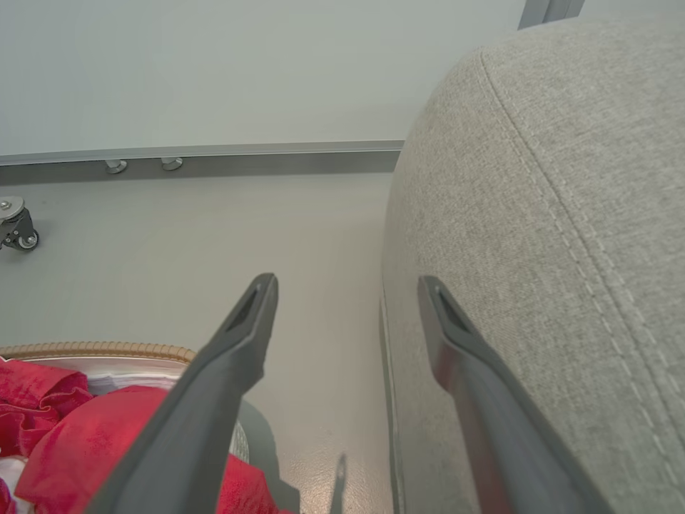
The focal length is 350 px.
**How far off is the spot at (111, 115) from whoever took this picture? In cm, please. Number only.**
52.0

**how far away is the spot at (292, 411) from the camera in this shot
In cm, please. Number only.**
39.1

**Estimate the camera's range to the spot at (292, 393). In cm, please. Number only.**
40.3

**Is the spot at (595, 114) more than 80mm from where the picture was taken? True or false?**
True.

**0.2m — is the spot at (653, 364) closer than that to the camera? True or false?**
True.

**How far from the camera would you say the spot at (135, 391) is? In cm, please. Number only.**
28.3

